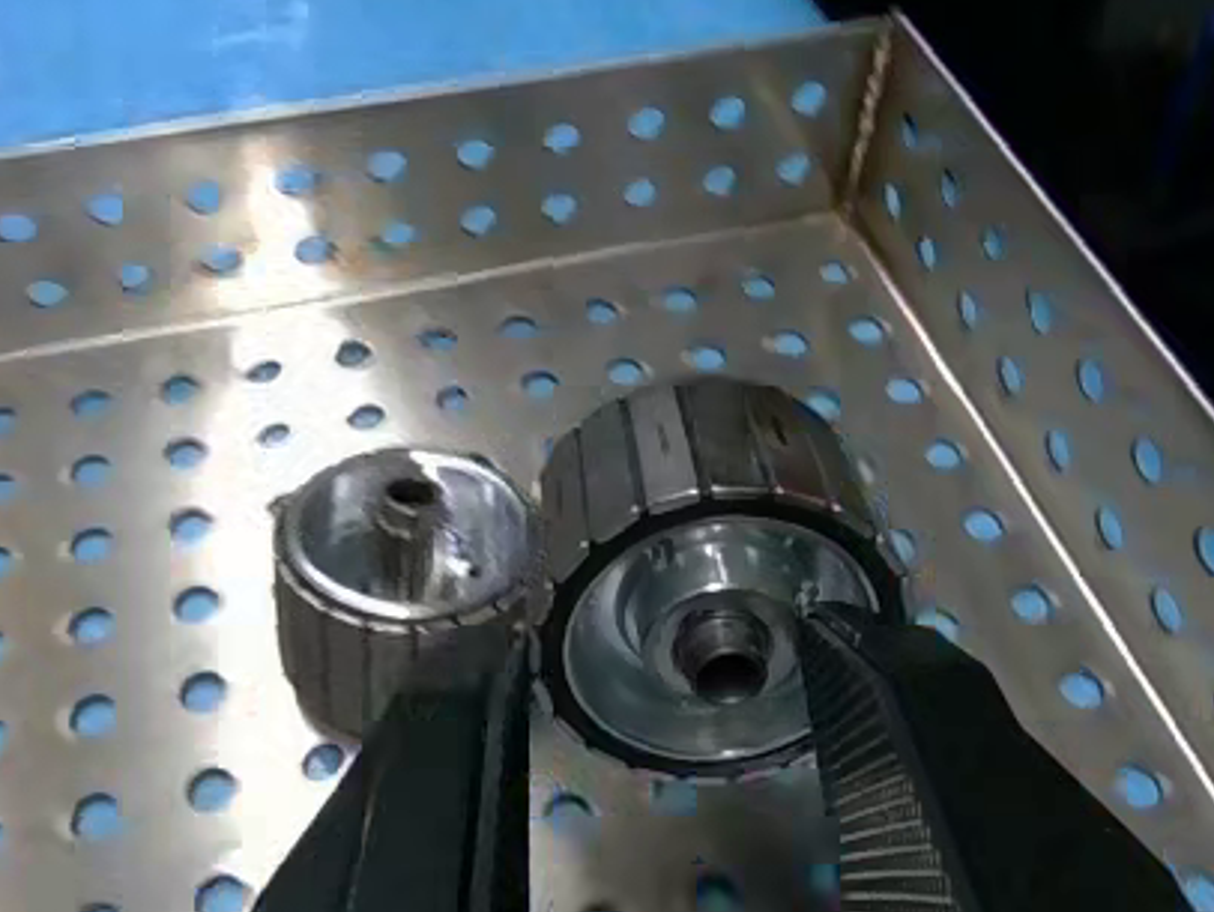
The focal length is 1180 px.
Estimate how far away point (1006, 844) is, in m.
0.068
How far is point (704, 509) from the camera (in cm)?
10.9
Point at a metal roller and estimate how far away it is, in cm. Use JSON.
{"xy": [704, 503], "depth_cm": 10.9}
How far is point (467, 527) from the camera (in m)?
0.155
